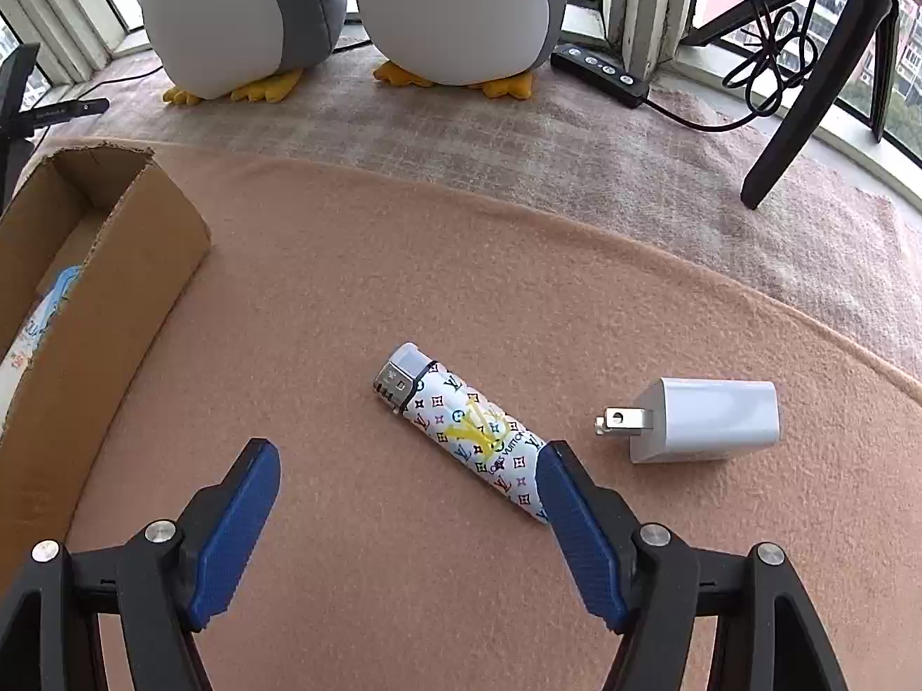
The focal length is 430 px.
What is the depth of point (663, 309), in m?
0.157
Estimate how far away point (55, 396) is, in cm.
13.9
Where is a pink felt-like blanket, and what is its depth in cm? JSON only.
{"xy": [405, 280], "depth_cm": 18.4}
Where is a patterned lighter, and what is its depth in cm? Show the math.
Location: (464, 431)
Endpoints: (455, 458), (495, 404)
Size in the image = sqrt((495 - 455)**2 + (458 - 404)**2) = 67 px
Actual size ~ 2.3 cm
Distance = focal length * actual size / size in the image = 430 * 2.3 / 67 = 14.8 cm
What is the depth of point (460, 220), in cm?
19.2
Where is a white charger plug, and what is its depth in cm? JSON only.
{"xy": [706, 420], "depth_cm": 10.5}
